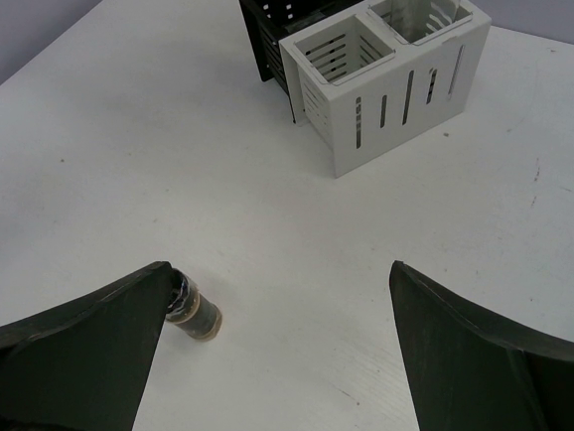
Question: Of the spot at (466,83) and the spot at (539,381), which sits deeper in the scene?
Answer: The spot at (466,83), I'd say.

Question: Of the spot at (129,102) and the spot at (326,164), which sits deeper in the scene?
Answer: The spot at (129,102), I'd say.

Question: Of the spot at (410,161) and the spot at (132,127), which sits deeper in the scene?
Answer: The spot at (132,127), I'd say.

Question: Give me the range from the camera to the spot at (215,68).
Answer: The depth is 61.7 centimeters.

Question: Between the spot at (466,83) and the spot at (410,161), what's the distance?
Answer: About 10.8 centimeters, straight-line.

